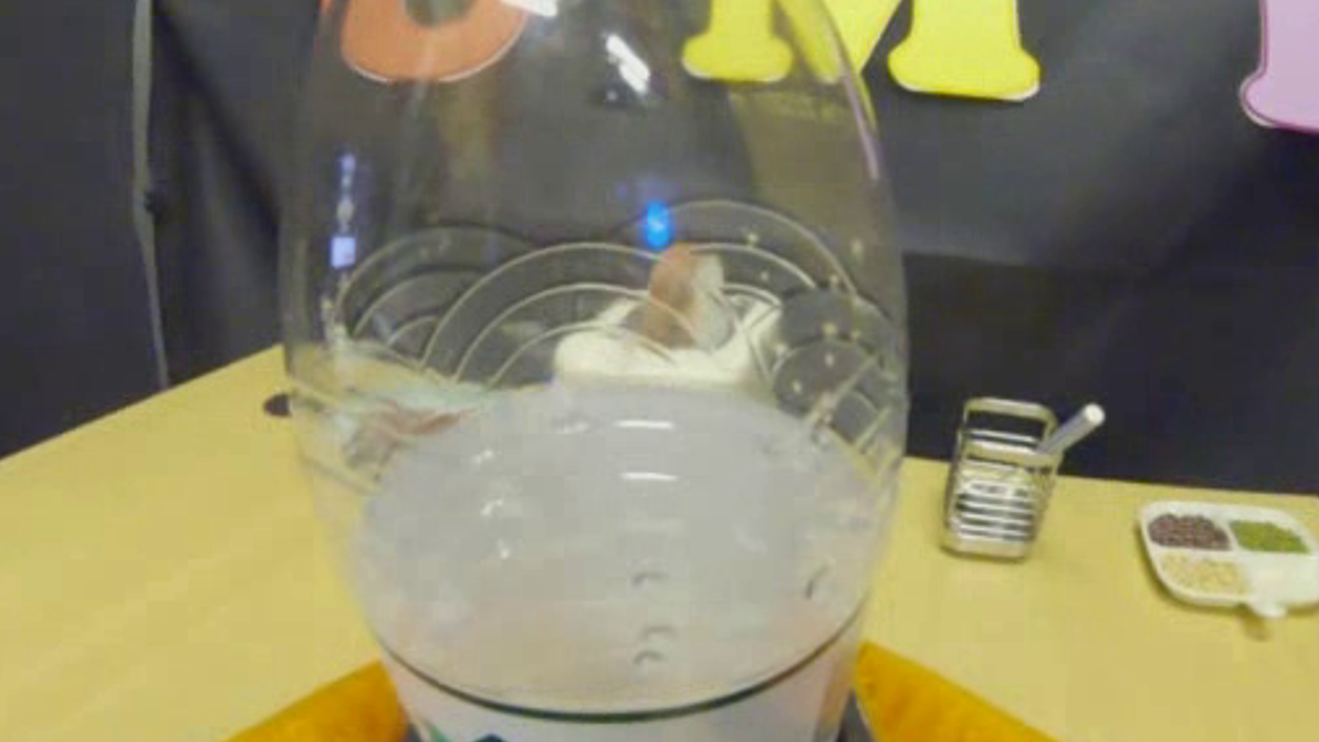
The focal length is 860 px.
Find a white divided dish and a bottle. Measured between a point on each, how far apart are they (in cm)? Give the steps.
White divided dish: at (1215, 578), depth: about 47.1 cm
Bottle: at (588, 218), depth: about 6.9 cm
Gap in the image plane: about 46.4 cm
Depth gap = 47.1 - 6.9 = 40.2 cm
Straight-line distance = sqrt(gap in the image plane^2 + depth gap^2) = sqrt(46.4^2 + 40.2^2) = 61.4 cm
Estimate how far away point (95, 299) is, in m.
1.053
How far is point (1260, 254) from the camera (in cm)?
66.9
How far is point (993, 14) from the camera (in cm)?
73.2
